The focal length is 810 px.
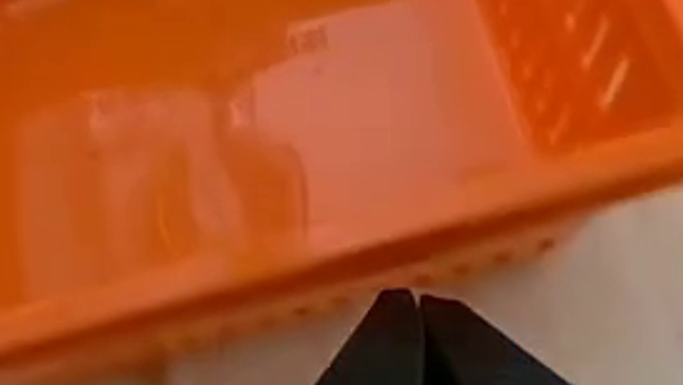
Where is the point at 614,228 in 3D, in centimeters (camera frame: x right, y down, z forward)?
(5.1, 0.7, 15.1)

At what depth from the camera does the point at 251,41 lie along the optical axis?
0.179 metres

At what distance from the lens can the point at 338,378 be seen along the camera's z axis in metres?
0.079

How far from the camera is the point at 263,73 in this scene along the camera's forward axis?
0.576ft

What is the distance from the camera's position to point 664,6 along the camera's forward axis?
0.095 metres

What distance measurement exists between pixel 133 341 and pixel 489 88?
9.0 cm

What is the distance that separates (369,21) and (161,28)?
1.89 inches

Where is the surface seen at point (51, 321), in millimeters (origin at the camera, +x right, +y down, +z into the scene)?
(-35, 15, 98)

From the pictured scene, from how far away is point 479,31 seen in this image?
16.9 cm

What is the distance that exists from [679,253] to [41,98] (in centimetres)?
13.9

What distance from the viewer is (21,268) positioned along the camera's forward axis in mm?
169

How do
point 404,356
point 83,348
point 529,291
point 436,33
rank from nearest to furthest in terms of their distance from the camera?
1. point 404,356
2. point 83,348
3. point 529,291
4. point 436,33

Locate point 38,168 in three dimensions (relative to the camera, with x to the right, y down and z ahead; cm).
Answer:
(-6.6, -0.5, 17.8)

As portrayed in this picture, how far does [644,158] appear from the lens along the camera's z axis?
0.089 m

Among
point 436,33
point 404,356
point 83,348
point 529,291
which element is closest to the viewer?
point 404,356

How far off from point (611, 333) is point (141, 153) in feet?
0.333

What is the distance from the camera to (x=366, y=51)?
0.173 m

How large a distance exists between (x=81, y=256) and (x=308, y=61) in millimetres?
63

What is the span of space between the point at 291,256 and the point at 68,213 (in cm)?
9.4

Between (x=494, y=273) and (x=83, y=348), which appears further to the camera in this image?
(x=494, y=273)

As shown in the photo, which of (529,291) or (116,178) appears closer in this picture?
(529,291)

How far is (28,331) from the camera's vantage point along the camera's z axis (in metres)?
0.098
